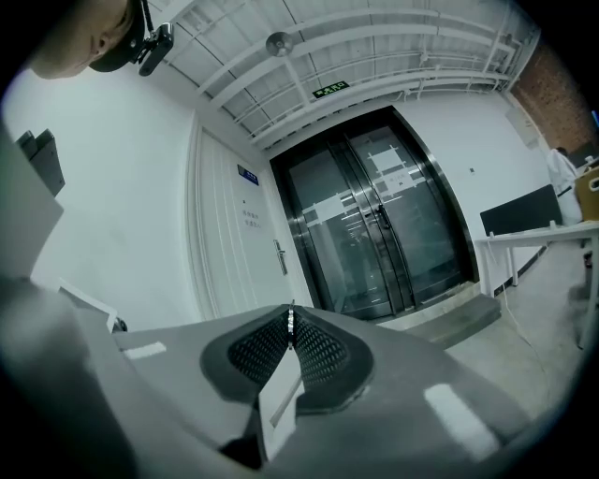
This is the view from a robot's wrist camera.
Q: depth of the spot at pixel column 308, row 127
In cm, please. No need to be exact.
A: 170 centimeters
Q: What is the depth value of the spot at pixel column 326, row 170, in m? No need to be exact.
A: 1.68 meters
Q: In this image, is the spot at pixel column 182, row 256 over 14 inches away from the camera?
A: yes
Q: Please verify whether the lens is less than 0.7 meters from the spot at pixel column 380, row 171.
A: no
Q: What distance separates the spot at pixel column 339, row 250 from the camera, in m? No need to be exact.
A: 1.55 meters
